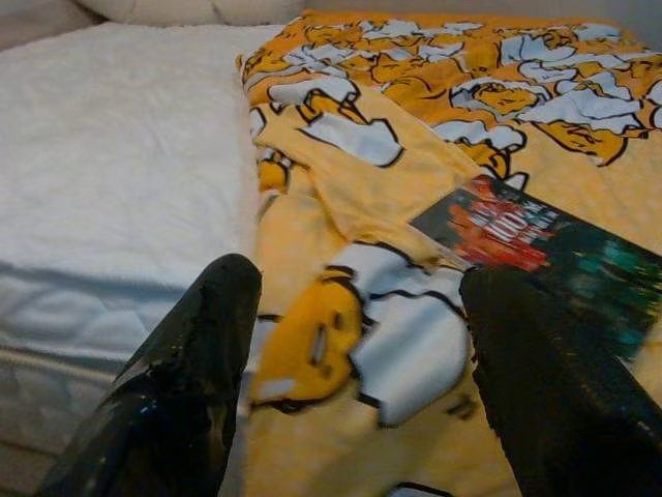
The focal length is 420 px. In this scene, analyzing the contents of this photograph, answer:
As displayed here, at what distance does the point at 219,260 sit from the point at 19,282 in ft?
1.39

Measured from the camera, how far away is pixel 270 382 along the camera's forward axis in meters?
0.33

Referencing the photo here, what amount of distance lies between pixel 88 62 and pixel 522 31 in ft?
3.40

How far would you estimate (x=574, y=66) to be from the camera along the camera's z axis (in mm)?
811

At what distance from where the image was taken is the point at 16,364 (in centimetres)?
44.3

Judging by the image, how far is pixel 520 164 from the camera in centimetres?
49.4

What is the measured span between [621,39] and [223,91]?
89.5 cm

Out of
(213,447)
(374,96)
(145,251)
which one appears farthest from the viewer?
(374,96)

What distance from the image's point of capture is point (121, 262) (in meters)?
0.41

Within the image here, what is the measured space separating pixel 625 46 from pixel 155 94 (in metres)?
0.99

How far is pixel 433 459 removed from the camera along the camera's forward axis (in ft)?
1.04

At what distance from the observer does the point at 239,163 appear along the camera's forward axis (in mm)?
558

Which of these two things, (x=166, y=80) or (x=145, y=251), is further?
(x=166, y=80)

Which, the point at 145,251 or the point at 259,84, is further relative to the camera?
the point at 259,84

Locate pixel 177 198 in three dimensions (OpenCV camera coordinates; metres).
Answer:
(-0.181, -0.058, 0.494)

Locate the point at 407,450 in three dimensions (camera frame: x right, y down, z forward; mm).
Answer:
(58, 154, 317)

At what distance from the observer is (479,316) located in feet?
0.31

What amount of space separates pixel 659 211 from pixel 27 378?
0.68m

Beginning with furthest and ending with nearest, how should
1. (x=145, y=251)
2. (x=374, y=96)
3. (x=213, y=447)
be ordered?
(x=374, y=96) > (x=145, y=251) > (x=213, y=447)

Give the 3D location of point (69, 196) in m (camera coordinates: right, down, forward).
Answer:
(-0.315, -0.062, 0.503)

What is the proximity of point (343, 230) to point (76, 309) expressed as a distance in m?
0.27

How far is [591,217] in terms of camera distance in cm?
42.0

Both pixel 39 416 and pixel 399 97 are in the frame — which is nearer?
pixel 39 416
